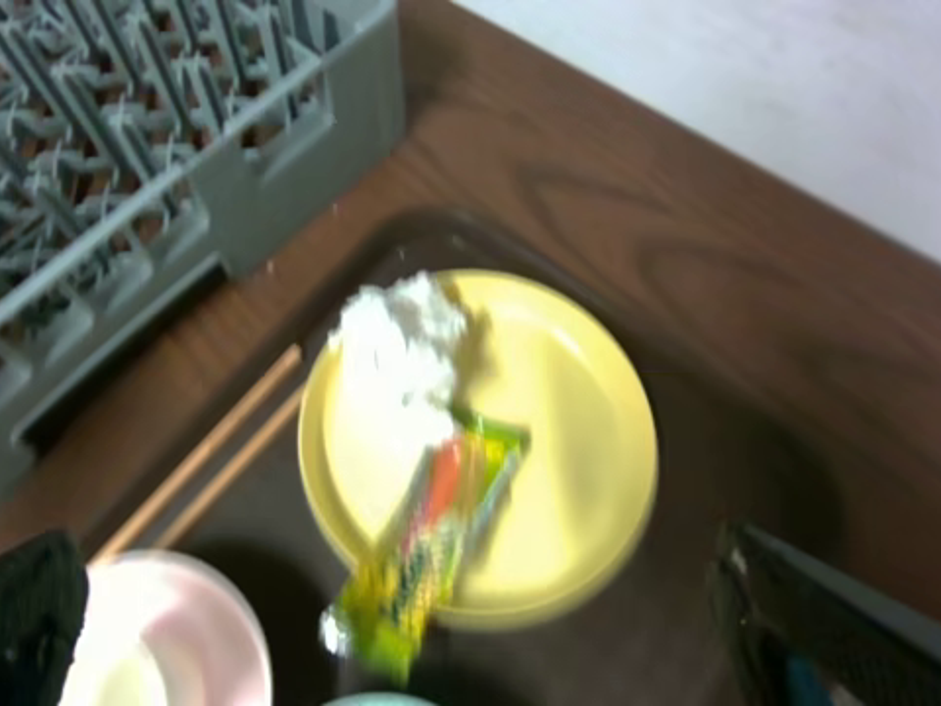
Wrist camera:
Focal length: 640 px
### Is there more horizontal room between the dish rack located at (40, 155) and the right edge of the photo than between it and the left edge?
yes

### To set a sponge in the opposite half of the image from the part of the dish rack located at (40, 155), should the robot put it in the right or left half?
right

